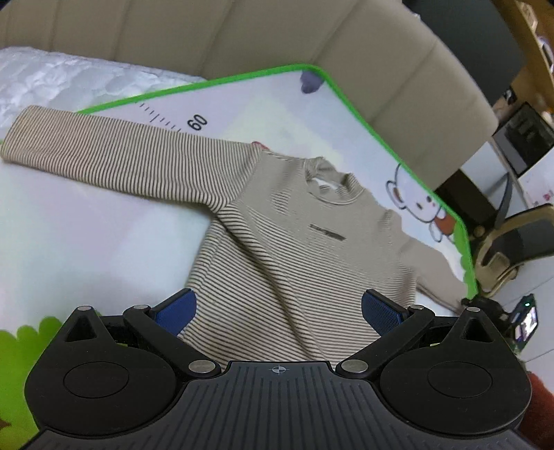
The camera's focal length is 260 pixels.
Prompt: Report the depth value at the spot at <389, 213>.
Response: 390 mm.

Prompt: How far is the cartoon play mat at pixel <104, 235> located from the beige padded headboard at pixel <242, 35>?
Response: 365 mm.

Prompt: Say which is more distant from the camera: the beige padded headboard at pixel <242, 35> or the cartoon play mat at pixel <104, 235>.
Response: The beige padded headboard.

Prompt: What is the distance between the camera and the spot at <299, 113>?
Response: 400 mm.

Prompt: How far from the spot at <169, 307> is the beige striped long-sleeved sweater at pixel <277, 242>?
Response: 157 mm.

